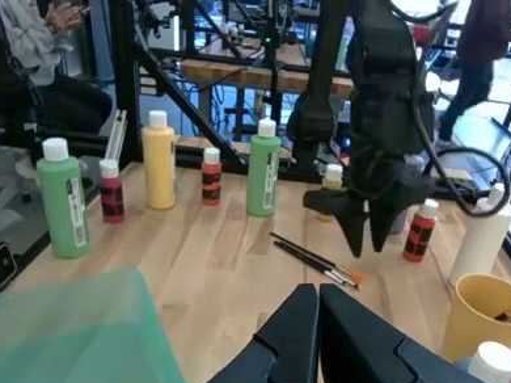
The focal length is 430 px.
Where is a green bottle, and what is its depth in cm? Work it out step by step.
Pixel: (59, 172)
Endpoints: (52, 138), (75, 257)
Size in pixels = √((75 - 52)² + (257 - 138)²) = 121 px
Actual size ≈ 16.4 cm
Depth = focal length × actual size / size in pixels = 430 × 16.4 / 121 = 58.3 cm
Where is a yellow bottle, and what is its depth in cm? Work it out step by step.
Pixel: (159, 135)
Endpoints: (156, 110), (160, 208)
Size in pixels = √((160 - 156)² + (208 - 110)²) = 98 px
Actual size ≈ 16.2 cm
Depth = focal length × actual size / size in pixels = 430 × 16.2 / 98 = 71.1 cm
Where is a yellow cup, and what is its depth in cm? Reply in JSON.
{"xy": [488, 294], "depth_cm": 47.7}
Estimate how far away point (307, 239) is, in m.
0.701
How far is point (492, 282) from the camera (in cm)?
47.4
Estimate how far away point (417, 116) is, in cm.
44.2
